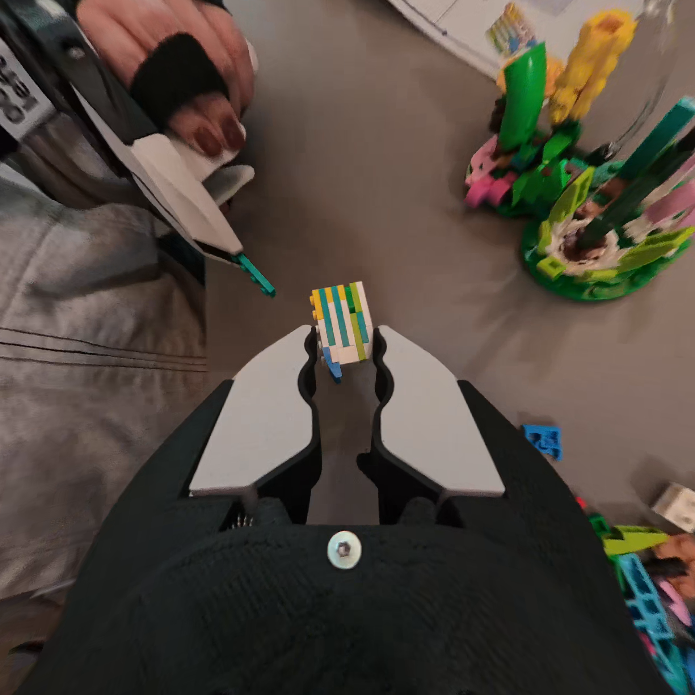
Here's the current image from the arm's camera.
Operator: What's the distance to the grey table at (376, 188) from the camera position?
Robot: 19.3 cm
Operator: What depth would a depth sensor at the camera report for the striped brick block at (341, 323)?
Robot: 14.4 cm
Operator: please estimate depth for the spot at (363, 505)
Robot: 17.2 cm
